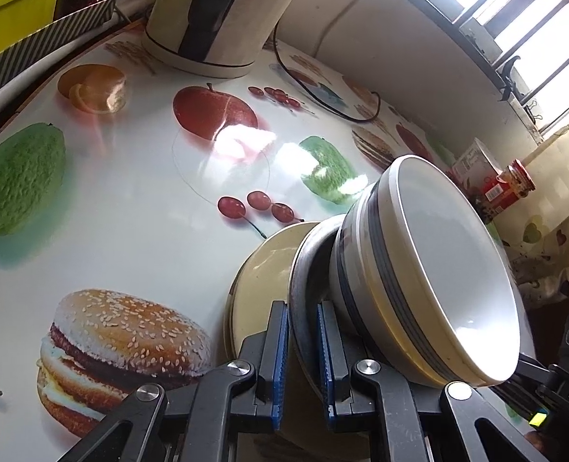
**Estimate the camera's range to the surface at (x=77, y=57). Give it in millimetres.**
198 mm from the camera.

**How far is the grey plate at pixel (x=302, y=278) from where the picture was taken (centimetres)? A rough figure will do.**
13 cm or so.

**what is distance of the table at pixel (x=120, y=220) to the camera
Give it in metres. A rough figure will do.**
Approximately 0.16 m.

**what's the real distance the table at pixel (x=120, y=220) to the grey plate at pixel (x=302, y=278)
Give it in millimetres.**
That's roughly 113 mm.

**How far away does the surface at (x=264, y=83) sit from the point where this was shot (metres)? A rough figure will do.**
About 0.32 m.

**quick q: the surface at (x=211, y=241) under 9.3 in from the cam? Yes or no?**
Yes

